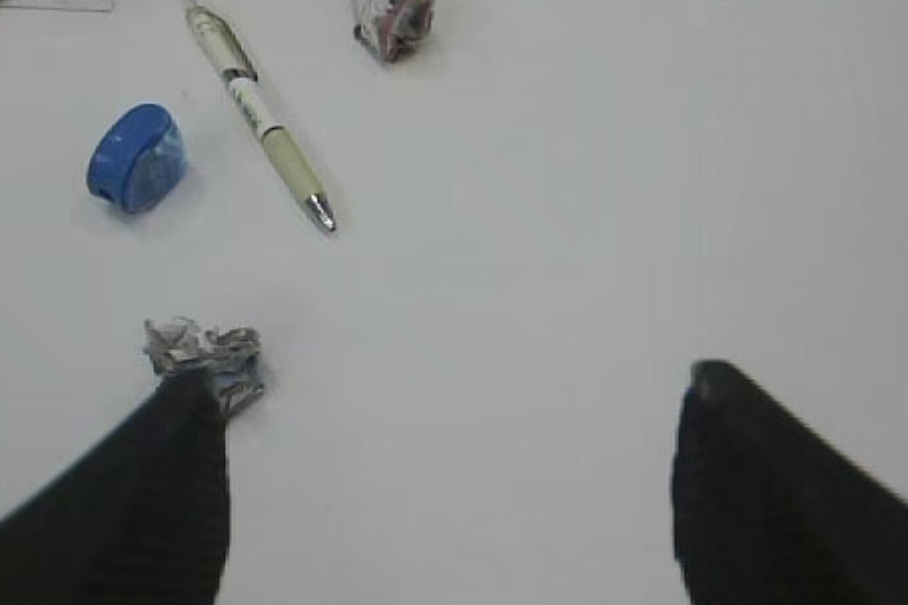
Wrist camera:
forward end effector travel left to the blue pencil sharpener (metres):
0.246
